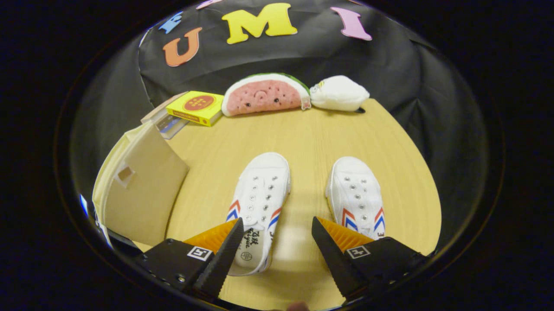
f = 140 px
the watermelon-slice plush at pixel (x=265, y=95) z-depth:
38 cm
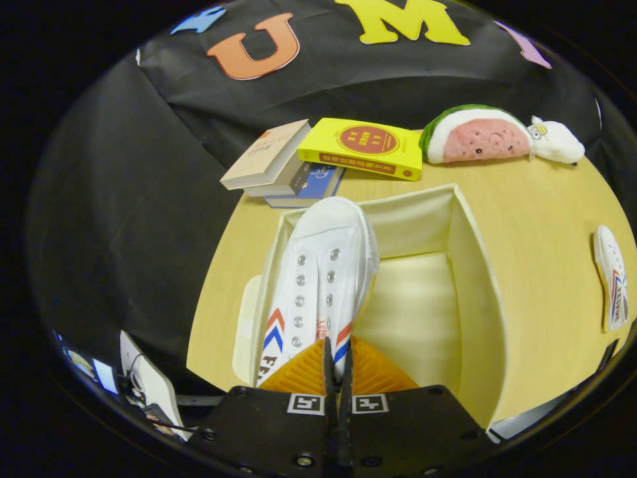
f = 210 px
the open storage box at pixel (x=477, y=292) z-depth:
15 cm
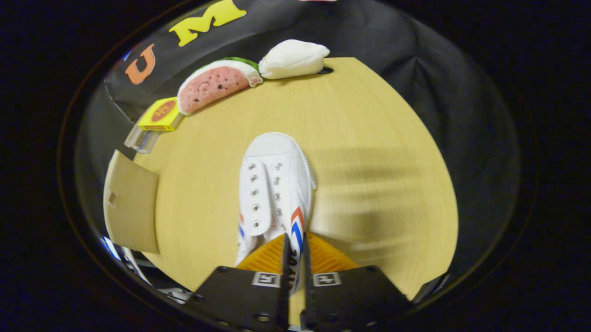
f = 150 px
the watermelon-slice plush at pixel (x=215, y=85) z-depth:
30 cm
